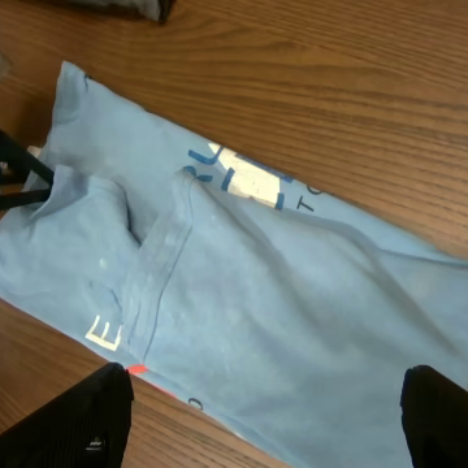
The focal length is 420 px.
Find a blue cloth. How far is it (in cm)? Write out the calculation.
Position in the image: (226, 280)
Edge pixels: (182, 398), (290, 178)
Apparent size = sqrt((290 - 182)**2 + (398 - 178)**2) = 245 px
Real size ~ 19.8 cm
Depth = focal length * real size / apparent size = 420 * 19.8 / 245 = 33.9 cm
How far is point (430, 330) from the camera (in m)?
0.280
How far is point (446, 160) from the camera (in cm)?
30.4
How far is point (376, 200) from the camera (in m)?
0.317
